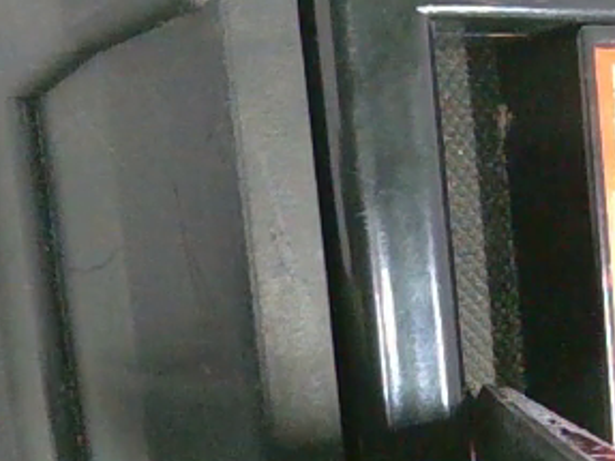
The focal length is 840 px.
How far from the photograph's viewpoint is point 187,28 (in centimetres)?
11.7

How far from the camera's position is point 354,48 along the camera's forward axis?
0.123m

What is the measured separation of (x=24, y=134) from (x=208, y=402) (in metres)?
0.065

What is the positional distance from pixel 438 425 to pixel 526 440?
0.013 m

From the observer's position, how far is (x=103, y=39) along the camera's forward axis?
5.01 inches

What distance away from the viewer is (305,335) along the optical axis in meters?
0.116

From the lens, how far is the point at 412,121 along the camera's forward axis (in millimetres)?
129

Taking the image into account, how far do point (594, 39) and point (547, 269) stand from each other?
4.0 cm

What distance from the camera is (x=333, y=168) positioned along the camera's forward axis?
0.399 feet

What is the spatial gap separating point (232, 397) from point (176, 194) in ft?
0.101

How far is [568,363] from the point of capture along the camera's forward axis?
0.153m

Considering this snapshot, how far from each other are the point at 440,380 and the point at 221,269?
0.039 metres

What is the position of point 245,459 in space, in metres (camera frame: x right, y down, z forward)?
(-0.009, 0.032, 0.113)

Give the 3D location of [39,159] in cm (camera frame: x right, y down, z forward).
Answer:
(-4.9, -1.3, 15.1)

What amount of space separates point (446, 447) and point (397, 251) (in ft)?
0.103

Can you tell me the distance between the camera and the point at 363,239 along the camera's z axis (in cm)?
12.2

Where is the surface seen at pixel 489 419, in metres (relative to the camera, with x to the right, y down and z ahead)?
(0.029, 0.030, 0.135)

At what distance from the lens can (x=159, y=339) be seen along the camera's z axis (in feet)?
0.419
